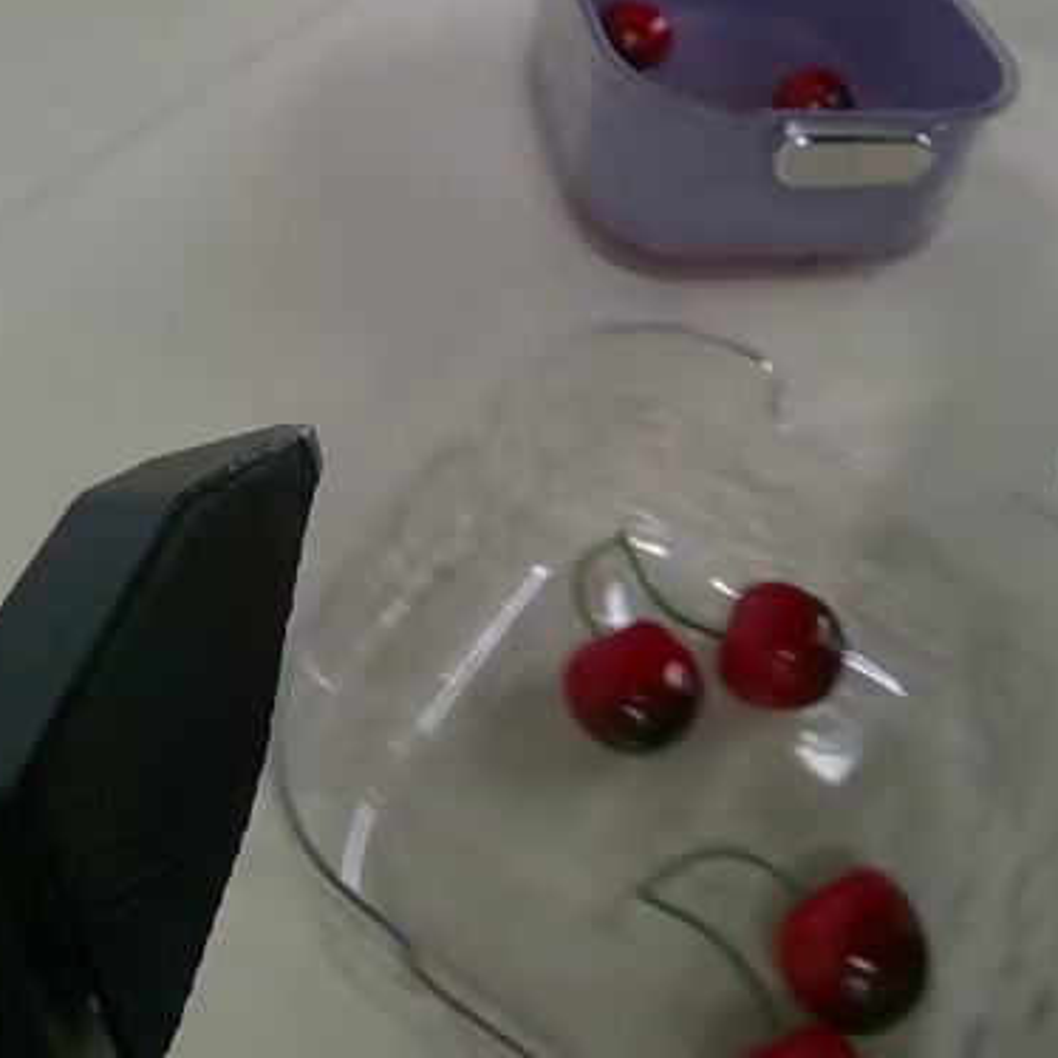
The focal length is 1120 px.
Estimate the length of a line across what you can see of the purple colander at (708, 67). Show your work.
Real span ~ 16.3 cm
Edges: (536, 67), (1014, 67)
Span in the image = 1014 - 536 = 478 px
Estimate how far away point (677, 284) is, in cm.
37.7
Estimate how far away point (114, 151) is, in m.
0.37
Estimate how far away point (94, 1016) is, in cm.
6.2
